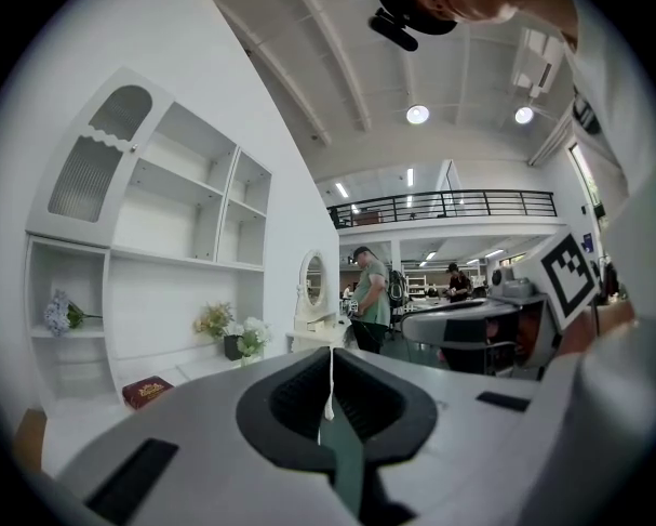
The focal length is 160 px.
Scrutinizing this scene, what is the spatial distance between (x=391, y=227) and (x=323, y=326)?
3.591m

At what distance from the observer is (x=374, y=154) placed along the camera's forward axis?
15.497 ft

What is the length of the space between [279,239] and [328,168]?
4935 mm

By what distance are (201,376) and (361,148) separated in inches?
249.67

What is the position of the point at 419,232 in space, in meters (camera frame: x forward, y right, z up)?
(3.982, 2.443, 0.834)

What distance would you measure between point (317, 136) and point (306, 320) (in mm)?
5796

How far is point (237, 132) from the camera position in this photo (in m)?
0.940

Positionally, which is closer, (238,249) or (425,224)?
(238,249)

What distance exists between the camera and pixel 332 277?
2401 mm

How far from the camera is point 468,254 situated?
4719 millimetres

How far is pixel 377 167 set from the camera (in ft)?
15.554

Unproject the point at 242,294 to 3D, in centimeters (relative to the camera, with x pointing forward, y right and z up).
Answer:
(94.4, -53.3, -19.7)

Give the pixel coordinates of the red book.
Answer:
(148,393)

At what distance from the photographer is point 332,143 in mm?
5142

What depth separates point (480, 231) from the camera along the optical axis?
3.332 metres

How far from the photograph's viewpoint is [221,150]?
729mm

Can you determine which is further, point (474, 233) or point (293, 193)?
point (474, 233)

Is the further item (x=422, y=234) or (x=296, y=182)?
(x=422, y=234)
